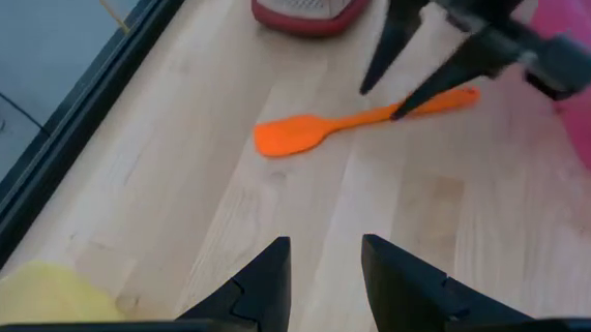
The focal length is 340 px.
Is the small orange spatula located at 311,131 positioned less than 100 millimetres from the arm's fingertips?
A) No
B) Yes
A
